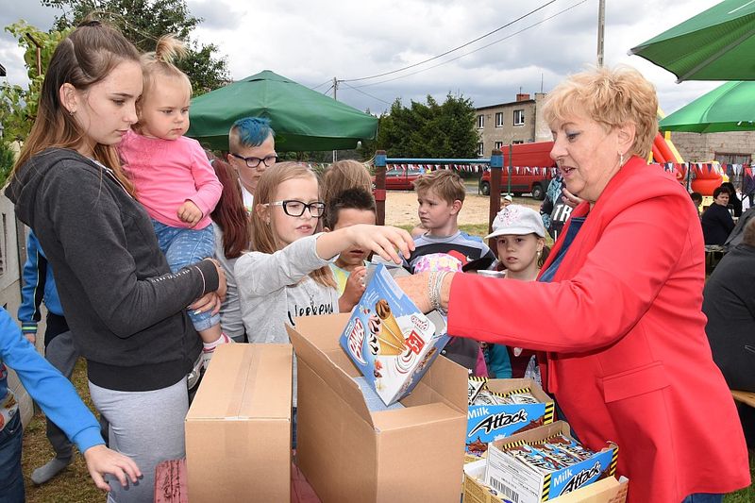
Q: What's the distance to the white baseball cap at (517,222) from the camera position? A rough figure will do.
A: Somewhere near 2.94 metres.
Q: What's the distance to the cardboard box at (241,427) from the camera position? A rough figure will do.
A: Somewhere near 1.56 metres.
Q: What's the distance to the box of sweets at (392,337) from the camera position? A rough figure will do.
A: Somewhere near 1.59 metres.
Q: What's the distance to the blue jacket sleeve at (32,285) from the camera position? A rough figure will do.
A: Somewhere near 2.84 metres.
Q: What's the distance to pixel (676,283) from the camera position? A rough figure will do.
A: Somewhere near 1.78 metres.
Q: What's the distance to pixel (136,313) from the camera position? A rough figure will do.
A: Somewhere near 1.74 metres.
